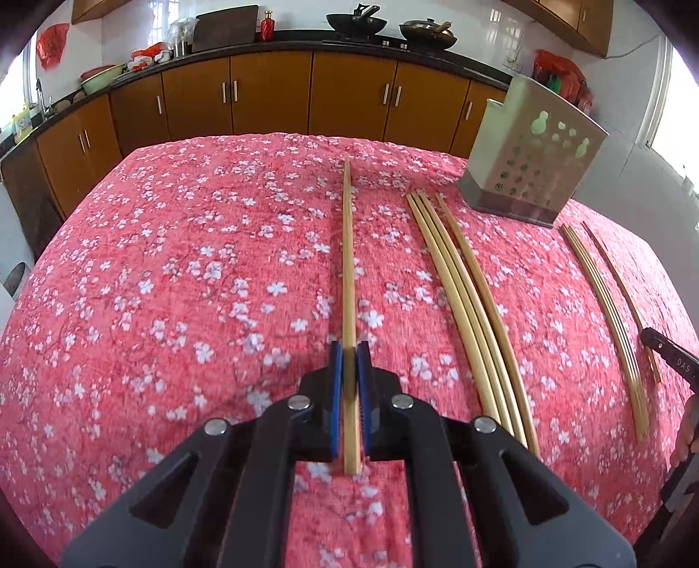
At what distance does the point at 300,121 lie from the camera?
3.583 ft

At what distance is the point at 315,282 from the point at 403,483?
11.6 centimetres

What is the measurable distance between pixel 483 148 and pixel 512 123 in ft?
0.154

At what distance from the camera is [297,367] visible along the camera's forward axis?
0.122 m

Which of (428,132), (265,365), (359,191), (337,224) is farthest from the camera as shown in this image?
(428,132)

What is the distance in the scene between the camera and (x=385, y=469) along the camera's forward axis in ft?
0.314

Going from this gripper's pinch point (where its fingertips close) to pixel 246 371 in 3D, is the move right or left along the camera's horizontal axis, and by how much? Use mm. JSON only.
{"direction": "left", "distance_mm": 48}

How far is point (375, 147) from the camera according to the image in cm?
29.2

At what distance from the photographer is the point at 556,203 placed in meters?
0.221

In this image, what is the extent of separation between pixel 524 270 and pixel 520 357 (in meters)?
0.086

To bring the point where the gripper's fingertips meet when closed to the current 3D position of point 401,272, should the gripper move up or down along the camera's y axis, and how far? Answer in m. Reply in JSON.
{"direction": "up", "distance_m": 0.043}

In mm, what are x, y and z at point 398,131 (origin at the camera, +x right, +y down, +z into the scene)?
(247, -762, 1162)

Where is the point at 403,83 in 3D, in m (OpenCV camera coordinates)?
(0.252, -0.925, 0.955)

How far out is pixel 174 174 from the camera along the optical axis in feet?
0.721

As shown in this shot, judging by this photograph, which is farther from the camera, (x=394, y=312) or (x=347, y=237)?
(x=347, y=237)

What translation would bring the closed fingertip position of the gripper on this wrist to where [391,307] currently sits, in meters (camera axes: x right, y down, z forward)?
(0.025, -0.022, 0.020)

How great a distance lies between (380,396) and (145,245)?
19.0cm

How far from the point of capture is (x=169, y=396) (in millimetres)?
101

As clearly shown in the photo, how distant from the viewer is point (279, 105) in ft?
3.327

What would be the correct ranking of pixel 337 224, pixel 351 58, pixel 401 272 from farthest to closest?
pixel 351 58
pixel 337 224
pixel 401 272

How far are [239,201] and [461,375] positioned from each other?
0.658 ft

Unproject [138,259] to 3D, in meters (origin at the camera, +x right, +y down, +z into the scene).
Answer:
(-0.149, -0.018, 0.148)

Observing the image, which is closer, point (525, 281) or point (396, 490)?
point (396, 490)

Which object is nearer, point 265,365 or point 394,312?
point 265,365

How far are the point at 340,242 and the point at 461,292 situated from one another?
0.086m

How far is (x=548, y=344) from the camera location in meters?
0.145

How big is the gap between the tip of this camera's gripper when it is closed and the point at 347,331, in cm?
1.2
